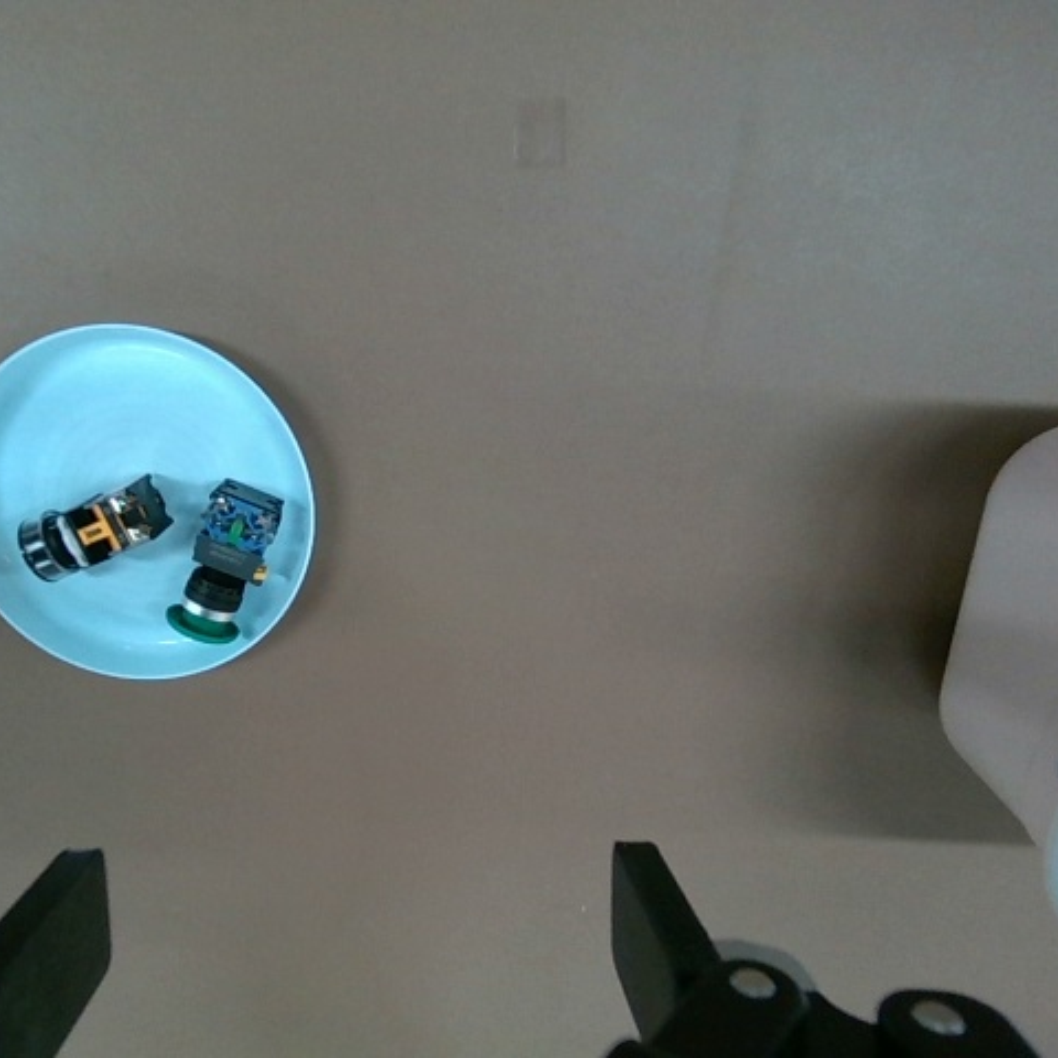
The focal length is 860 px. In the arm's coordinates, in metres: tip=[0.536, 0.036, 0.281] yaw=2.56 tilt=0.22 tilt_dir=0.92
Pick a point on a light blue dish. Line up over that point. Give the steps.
Light blue dish: at (100, 406)
Going straight down, the gripper lands at: (406, 489)
Gap right in the picture ≈ -0.154 m
Gap up in the picture ≈ 0.046 m
Picture right, in the arm's axes = (cos(yaw), sin(yaw)) = (cos(2.56), sin(2.56)) = (-0.836, 0.549)
Picture up, in the arm's axes = (-sin(yaw), cos(yaw)) = (-0.549, -0.836)
Move = gap right · picture right + gap up · picture up = -0.154 · (-0.836, 0.549) + 0.046 · (-0.549, -0.836) = (0.103, -0.123) m
Goal = tip + move = (0.536, 0.036) + (0.103, -0.123) = (0.639, -0.087) m
Length of the move = √(0.103² + (-0.123)²) = 0.160 m
Lined up to begin with (within 0.02 m)? 0.160 ≥ 0.02, so no
